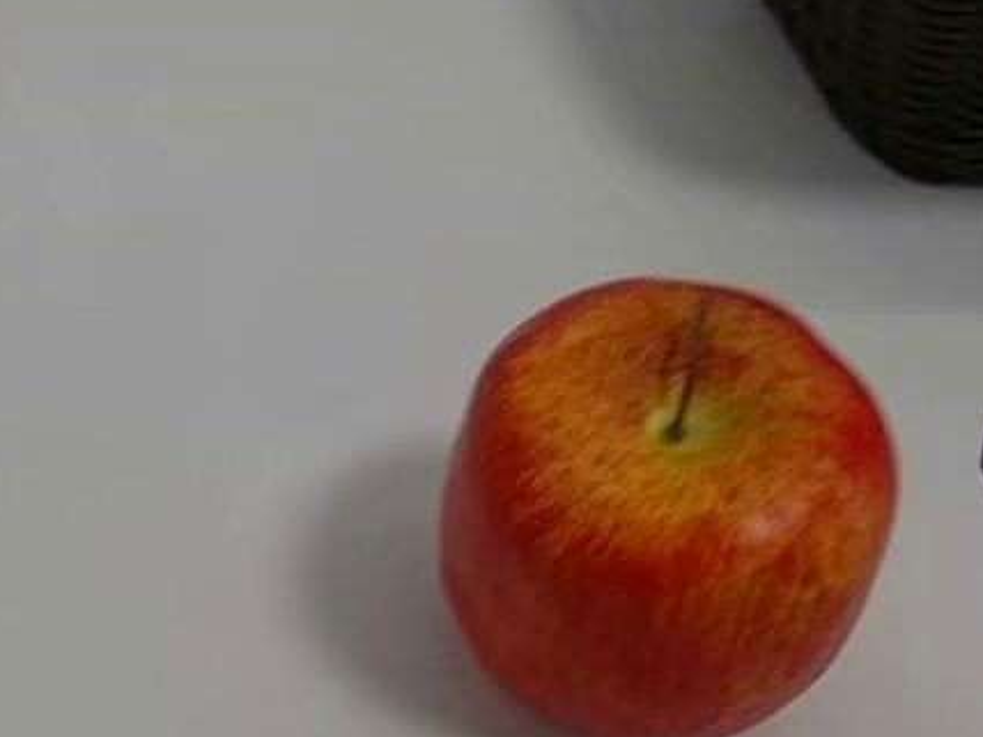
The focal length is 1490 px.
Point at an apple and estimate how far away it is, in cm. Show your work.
Location: (669, 515)
Edge pixels: (455, 449), (871, 588)
Apparent size = √((871 − 455)² + (588 − 449)²) = 439 px
Actual size ≈ 7.1 cm
Depth = focal length × actual size ÷ apparent size = 1490 × 7.1 ÷ 439 = 24.1 cm
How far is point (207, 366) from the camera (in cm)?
34.1
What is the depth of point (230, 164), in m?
0.400
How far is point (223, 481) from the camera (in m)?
0.316
